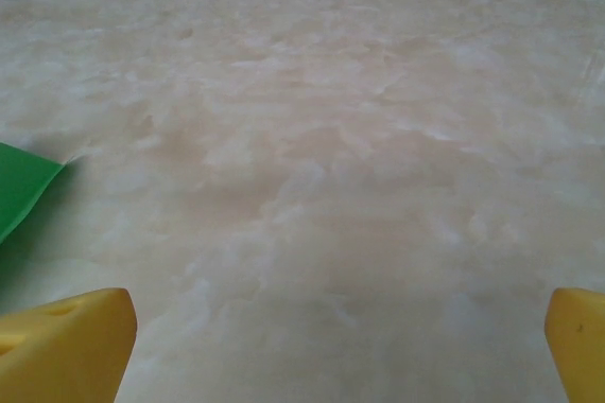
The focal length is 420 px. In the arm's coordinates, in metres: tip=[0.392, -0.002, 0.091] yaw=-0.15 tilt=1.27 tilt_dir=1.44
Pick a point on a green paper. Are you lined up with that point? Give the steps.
Green paper: at (27, 174)
Going straight down, the gripper lands: below the picture
Offset right in the picture ≈ -0.174 m
Offset up in the picture ≈ 0.112 m
Picture right, in the arm's axes = (cos(yaw), sin(yaw)) = (cos(-0.15), sin(-0.15)) = (0.989, -0.149)
Picture up, in the arm's axes = (-sin(yaw), cos(yaw)) = (0.149, 0.989)
Move = offset right × picture right + offset up × picture up = -0.174 × (0.989, -0.149) + 0.112 × (0.149, 0.989) = (-0.155, 0.137) m
Goal = tip + move = (0.392, -0.002) + (-0.155, 0.137) = (0.237, 0.135) m
Distance to move = √((-0.155)² + 0.137²) = 0.207 m
Lined up (within 0.02 m)? 0.207 ≥ 0.02, so no
